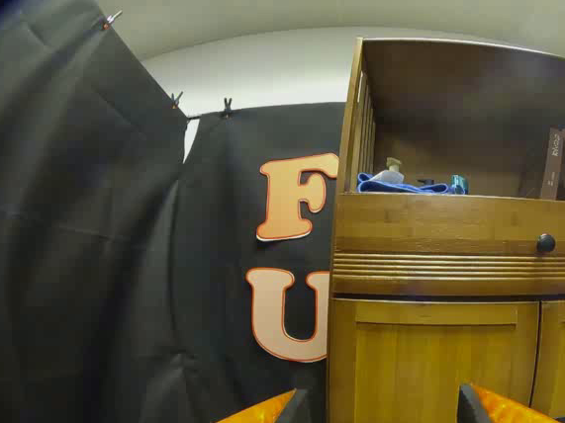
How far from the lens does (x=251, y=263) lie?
97.3cm

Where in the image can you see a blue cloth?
(403,183)

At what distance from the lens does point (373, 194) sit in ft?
1.365

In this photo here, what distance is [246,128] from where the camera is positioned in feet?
4.010

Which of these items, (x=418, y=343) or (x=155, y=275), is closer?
(x=418, y=343)

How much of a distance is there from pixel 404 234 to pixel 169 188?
0.923 metres

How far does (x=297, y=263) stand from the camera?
90.6cm

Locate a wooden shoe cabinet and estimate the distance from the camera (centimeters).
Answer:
(503,268), 31.4 centimeters

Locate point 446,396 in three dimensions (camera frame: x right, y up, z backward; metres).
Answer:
(0.187, -0.263, -0.289)

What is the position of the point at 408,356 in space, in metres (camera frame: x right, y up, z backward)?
(0.144, -0.201, -0.324)

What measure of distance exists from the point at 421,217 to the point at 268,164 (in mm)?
758

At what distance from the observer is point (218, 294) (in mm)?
986

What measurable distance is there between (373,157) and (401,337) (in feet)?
1.914

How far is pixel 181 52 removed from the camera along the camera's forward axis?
224.3 cm

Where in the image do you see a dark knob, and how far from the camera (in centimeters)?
(544,243), 29.3 centimeters

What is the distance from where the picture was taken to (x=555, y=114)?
22.89 inches

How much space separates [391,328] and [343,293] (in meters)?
0.079

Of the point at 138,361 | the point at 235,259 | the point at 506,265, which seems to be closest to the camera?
the point at 506,265

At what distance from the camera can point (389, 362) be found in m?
0.329

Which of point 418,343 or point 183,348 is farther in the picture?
point 183,348
